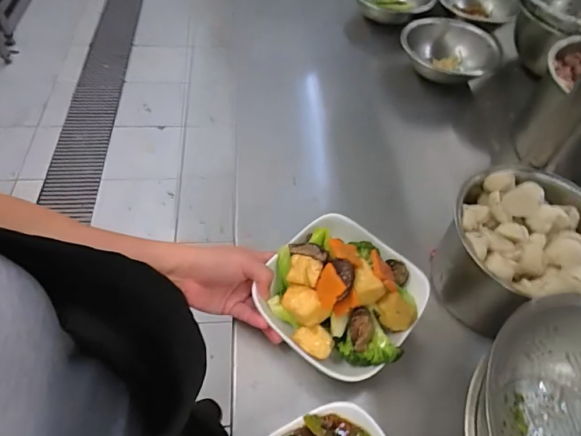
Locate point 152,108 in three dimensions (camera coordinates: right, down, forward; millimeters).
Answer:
(-607, -482, 1884)

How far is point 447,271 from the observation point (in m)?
0.464

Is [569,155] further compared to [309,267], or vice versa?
[569,155]

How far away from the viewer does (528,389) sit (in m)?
0.379

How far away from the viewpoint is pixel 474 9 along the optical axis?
2.700ft

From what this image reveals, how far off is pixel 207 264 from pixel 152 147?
1507 millimetres

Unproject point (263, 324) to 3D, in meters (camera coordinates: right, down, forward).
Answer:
(-0.026, 0.102, 0.411)

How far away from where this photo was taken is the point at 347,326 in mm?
401

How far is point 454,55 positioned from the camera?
29.34 inches

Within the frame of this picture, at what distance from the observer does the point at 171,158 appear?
178.0 centimetres

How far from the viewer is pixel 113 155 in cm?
178.3

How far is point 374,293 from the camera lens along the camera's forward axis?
0.392m

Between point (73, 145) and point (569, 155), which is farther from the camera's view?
point (73, 145)

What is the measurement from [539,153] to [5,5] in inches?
99.10

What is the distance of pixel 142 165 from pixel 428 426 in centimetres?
159.3

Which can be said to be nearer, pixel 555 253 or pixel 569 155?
pixel 555 253

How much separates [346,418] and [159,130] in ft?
5.367

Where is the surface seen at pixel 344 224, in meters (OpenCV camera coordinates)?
(0.059, 0.008, 0.476)

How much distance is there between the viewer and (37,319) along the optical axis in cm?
20.4

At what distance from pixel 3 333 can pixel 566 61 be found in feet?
2.328

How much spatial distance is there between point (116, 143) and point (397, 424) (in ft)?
5.394

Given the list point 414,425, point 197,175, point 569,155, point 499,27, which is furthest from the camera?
point 197,175

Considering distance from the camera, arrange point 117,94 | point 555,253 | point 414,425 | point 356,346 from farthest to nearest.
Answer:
point 117,94, point 414,425, point 555,253, point 356,346
